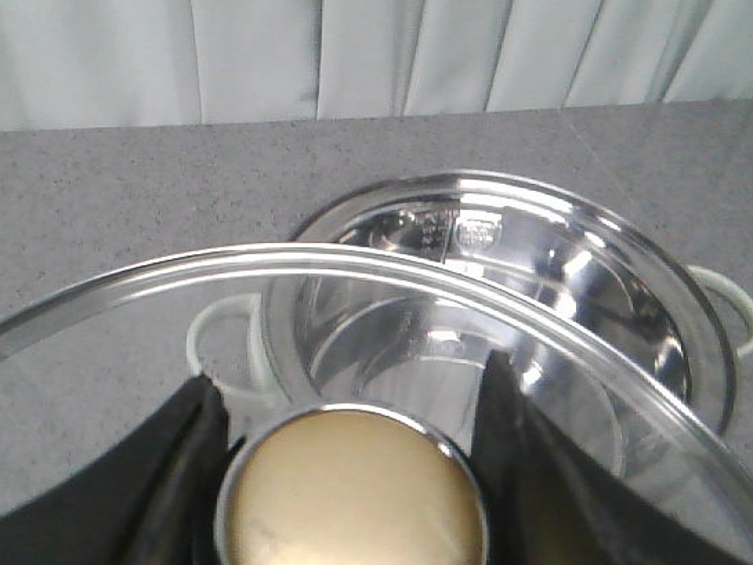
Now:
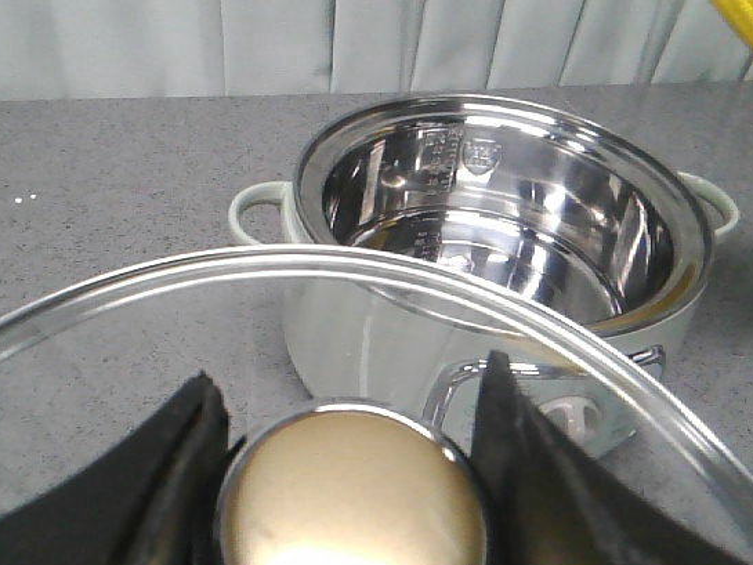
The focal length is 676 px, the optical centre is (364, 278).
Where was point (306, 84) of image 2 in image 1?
[290, 111]
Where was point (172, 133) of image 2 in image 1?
[142, 172]
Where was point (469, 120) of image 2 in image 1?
[465, 199]
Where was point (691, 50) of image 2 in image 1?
[707, 67]
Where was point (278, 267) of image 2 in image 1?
moved
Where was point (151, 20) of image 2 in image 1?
[117, 46]
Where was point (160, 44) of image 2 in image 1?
[129, 72]
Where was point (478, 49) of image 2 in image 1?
[477, 70]
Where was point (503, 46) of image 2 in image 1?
[504, 67]
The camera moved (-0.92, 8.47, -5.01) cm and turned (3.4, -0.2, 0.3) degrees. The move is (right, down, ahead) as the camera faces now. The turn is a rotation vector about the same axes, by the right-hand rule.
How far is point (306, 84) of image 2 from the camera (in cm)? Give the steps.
Match in image 1: (290, 111)
Lens distortion: small
Without the rotation = (290, 111) rotated by (-3.4, 0.2, -0.3) degrees = (293, 153)
Parallax in y = 153 − 84 = 69 px
Pixels from centre = 153 − 278 = -125 px
Depth = (focal length × move down − pixels from centre × move ahead) ÷ parallax = (676 × 8.47 − (-125) × (-5.01)) ÷ 69 = (5725.72 − 626.25) ÷ 69 = 5099.47 ÷ 69 = 73.9 cm
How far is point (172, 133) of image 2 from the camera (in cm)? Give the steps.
Match in image 1: (142, 172)
Lens distortion: small
Without the rotation = (142, 172) rotated by (-3.4, 0.2, -0.3) degrees = (146, 214)
Parallax in y = 214 − 133 = 81 px
Pixels from centre = 214 − 278 = -64 px
Depth = (focal length × move down − pixels from centre × move ahead) ÷ parallax = (676 × 8.47 − (-64) × (-5.01)) ÷ 81 = (5725.72 − 320.64) ÷ 81 = 5405.08 ÷ 81 = 66.7 cm
